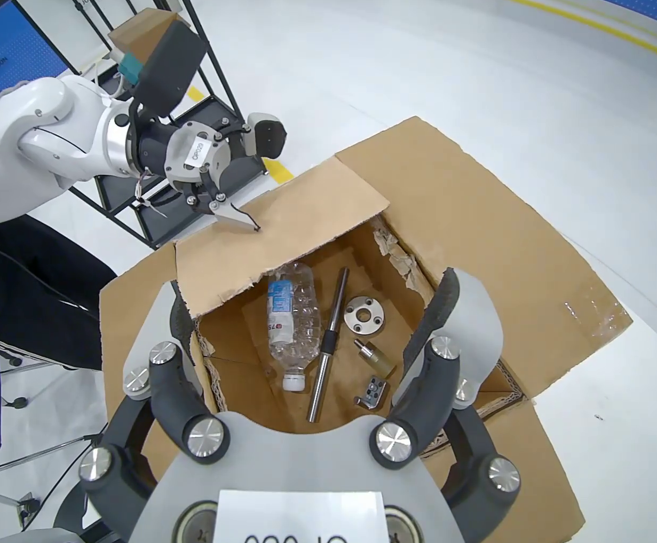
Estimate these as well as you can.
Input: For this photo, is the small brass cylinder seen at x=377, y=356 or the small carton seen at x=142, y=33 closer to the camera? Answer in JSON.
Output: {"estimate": "small brass cylinder"}
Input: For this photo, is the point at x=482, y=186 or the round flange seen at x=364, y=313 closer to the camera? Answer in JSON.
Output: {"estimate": "point at x=482, y=186"}
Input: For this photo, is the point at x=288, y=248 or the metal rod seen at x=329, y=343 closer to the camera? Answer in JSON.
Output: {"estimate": "point at x=288, y=248"}
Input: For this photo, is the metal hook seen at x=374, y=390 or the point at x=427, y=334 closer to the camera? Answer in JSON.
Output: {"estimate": "point at x=427, y=334"}
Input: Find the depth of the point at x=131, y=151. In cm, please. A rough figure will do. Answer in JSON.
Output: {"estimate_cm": 24}
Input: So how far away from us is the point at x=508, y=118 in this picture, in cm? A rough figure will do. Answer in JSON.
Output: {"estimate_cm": 135}
